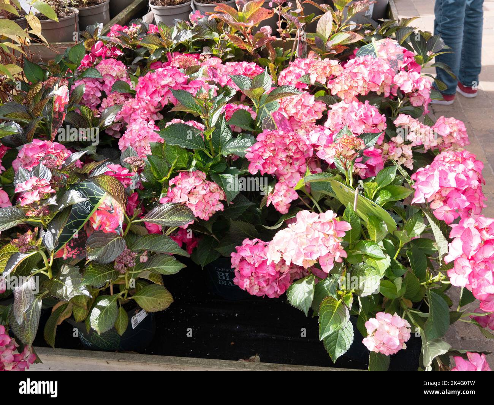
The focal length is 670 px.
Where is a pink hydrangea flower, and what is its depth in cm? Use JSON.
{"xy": [310, 241], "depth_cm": 131.6}
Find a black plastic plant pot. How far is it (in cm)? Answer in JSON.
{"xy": [124, 341], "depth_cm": 154.6}
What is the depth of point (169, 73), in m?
1.73
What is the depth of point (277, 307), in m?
1.72
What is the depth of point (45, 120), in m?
1.67
